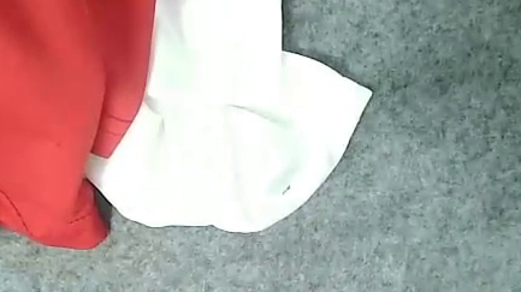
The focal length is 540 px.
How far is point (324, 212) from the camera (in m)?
0.225
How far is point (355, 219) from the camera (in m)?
0.225
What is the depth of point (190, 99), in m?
0.197
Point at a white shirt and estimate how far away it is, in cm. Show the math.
Pixel: (243, 113)
Edge pixels: (151, 58), (354, 129)
Size in pixels = sqrt((354 - 151)^2 + (129 - 58)^2) = 215 px
Physical size: about 7.8 cm
Depth = focal length * physical size / size in pixels = 540 * 7.8 / 215 = 19.6 cm
